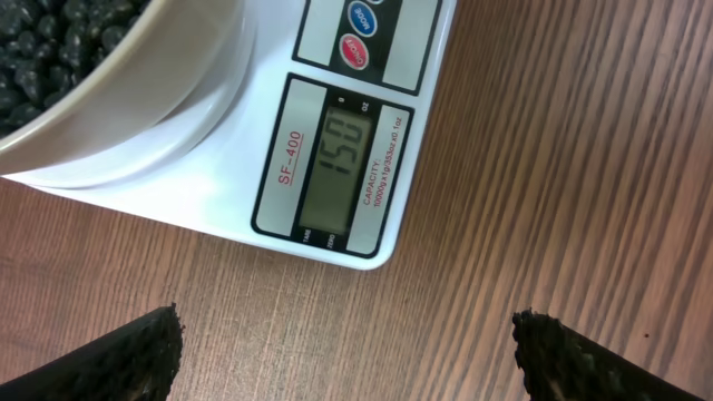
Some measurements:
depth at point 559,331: 8.2 cm
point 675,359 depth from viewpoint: 17.6 cm
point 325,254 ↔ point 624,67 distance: 16.6 cm
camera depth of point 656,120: 17.1 cm
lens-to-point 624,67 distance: 17.0 cm
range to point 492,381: 17.6 cm
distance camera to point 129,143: 13.8 cm
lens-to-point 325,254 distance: 15.5 cm
